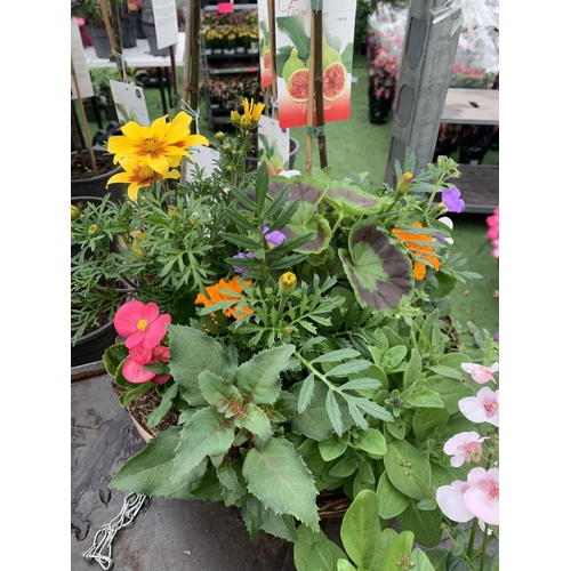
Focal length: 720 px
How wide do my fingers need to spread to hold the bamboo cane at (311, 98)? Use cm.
0.7cm
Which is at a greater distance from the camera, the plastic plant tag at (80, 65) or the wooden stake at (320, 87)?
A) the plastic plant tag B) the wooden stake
A
